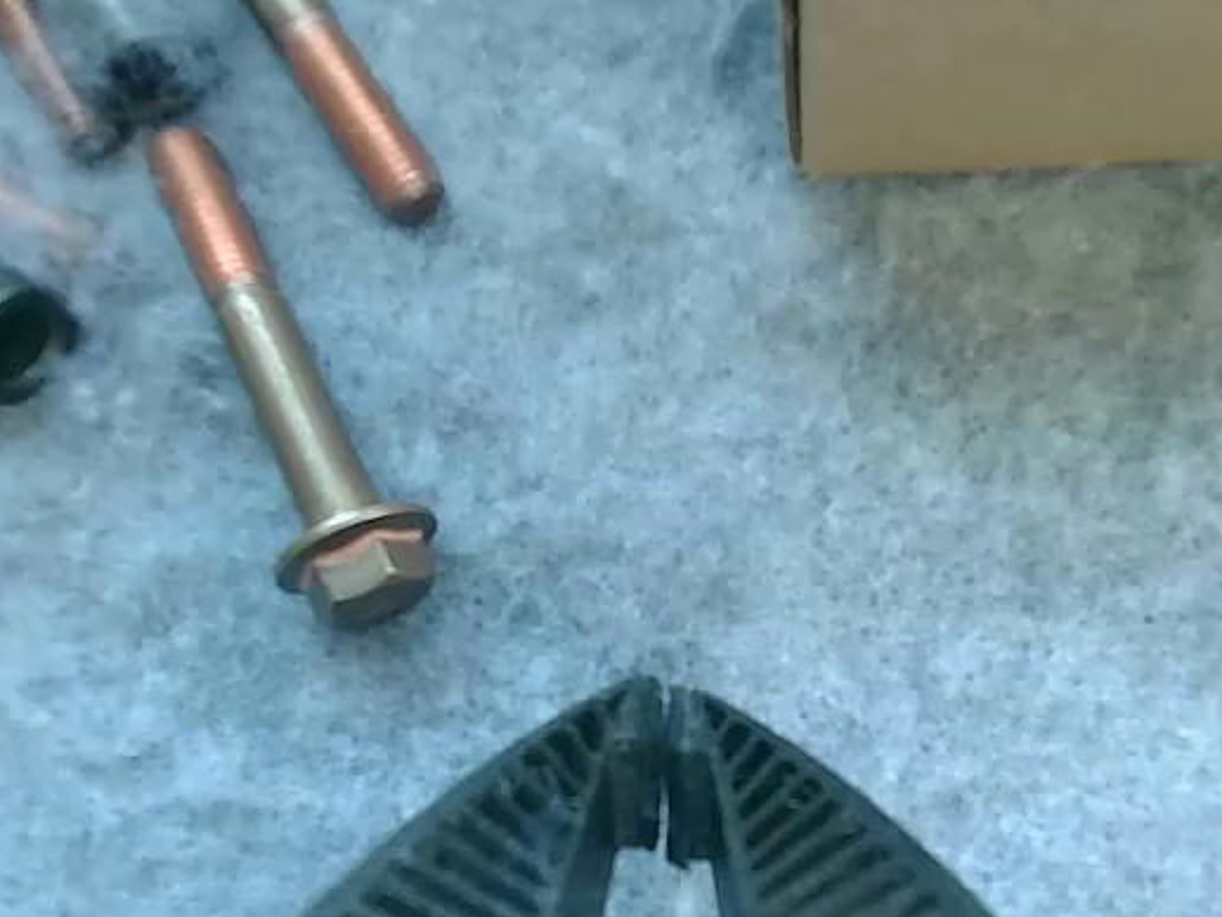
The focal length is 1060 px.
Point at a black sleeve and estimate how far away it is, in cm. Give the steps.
Position in the image: (3, 334)
Edge pixels: (16, 268), (16, 402)
Size in pixels = 402 − 268 = 134 px
Actual size ≈ 1.9 cm
Depth = focal length × actual size ÷ size in pixels = 1060 × 1.9 ÷ 134 = 15.0 cm
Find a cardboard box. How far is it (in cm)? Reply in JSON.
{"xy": [1121, 64], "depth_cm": 11.2}
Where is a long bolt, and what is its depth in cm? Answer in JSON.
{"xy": [273, 367], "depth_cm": 14.0}
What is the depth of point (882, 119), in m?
0.127
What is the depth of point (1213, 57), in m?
0.112
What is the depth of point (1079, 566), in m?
0.137
